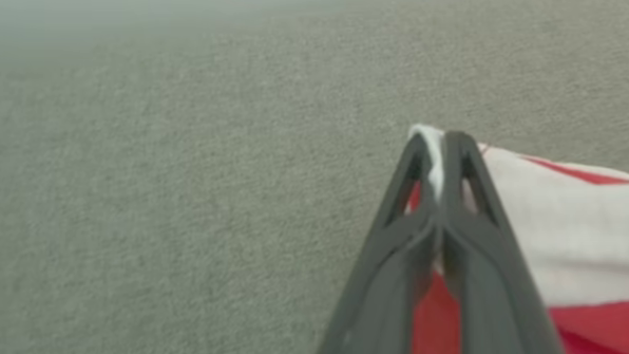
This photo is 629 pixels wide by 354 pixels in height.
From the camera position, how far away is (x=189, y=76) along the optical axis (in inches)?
9.24

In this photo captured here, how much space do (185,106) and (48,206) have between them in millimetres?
57

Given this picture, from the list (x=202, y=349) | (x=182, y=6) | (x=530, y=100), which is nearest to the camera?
(x=202, y=349)

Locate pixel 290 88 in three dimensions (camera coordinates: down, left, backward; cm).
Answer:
(-3.7, 1.0, -22.9)

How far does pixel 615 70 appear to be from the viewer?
0.770 feet

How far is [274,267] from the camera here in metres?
0.176

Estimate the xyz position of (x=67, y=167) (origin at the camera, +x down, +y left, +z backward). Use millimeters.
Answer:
(-5, 83, -205)

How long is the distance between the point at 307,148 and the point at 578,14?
176mm

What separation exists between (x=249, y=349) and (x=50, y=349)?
0.170ft

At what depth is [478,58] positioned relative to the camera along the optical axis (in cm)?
24.1

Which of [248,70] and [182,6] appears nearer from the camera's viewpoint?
[248,70]

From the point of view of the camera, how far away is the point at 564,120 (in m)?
0.215

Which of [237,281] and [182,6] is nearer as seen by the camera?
[237,281]

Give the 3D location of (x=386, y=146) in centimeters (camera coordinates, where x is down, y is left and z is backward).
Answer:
(-1.2, -2.8, -20.7)

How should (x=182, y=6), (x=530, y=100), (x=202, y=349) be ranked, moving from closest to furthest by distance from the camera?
(x=202, y=349), (x=530, y=100), (x=182, y=6)

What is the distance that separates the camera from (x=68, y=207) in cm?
19.4

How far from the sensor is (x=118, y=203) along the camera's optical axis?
0.636 feet

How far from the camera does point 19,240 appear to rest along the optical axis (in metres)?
0.187

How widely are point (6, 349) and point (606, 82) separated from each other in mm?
242

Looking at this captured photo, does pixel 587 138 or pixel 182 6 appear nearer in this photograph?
pixel 587 138

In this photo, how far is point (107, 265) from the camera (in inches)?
7.06

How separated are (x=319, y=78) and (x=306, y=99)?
0.59 inches

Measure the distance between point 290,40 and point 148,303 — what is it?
0.130 m
